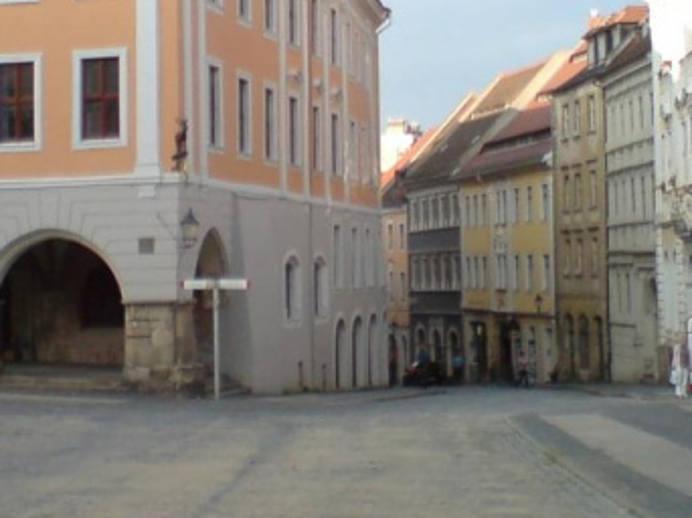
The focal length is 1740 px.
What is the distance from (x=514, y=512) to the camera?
1561 cm

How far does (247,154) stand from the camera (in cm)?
4513

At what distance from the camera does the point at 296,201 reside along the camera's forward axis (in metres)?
50.3

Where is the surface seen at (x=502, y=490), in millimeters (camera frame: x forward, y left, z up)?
(17636, -1573, -2329)

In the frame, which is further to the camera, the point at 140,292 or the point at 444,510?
the point at 140,292

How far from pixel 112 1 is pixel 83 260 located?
348 inches

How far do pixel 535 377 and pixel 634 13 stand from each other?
54.3ft

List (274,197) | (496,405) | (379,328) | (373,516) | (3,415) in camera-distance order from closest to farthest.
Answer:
(373,516), (3,415), (496,405), (274,197), (379,328)

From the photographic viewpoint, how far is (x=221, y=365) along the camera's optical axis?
43.1 m

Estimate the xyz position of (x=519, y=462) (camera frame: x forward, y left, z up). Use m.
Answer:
(21.05, -2.07, -2.44)

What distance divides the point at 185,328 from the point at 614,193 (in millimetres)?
33015

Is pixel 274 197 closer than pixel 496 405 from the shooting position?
No

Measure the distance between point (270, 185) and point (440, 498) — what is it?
1221 inches

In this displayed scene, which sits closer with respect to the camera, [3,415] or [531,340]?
[3,415]

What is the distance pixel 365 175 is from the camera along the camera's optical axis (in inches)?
2437

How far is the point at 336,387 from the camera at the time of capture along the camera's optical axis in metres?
53.9

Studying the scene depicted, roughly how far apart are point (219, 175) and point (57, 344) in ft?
23.9

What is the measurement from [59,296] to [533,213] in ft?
122

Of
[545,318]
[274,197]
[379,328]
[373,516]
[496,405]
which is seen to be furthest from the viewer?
[545,318]

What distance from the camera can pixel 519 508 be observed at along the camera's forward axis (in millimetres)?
15936

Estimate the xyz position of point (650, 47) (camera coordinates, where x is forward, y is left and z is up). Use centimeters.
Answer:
(6284, -1092, 760)

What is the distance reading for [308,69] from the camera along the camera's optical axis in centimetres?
5199

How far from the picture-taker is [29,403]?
3591cm
